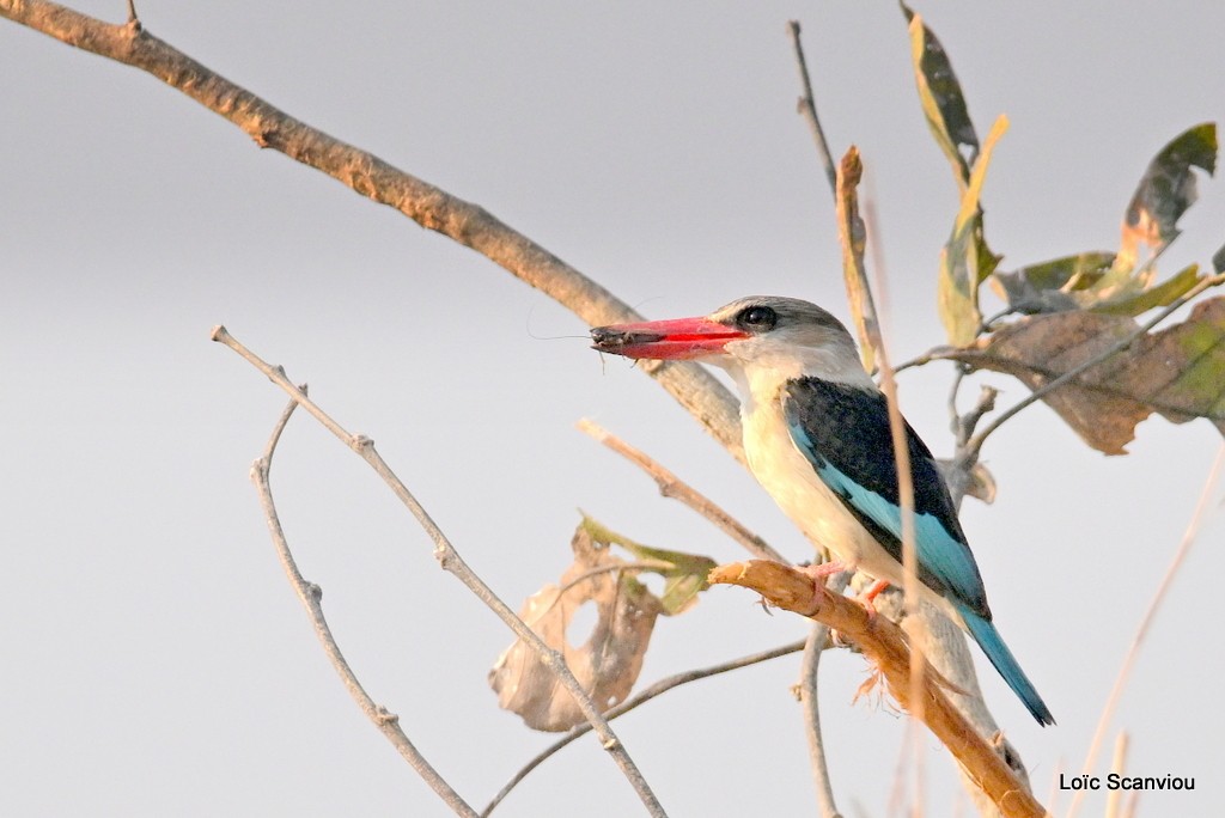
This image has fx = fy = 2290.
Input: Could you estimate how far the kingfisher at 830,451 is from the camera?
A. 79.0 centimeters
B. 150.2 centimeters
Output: A.
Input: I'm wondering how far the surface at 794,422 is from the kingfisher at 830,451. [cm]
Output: 1.8 centimeters
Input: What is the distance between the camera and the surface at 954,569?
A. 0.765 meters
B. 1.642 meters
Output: A.
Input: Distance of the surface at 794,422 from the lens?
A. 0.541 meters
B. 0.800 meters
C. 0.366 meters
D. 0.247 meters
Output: B.
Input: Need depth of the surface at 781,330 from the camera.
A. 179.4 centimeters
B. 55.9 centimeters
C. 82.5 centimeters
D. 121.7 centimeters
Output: C.
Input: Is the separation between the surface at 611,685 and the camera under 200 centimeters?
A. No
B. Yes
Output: B.
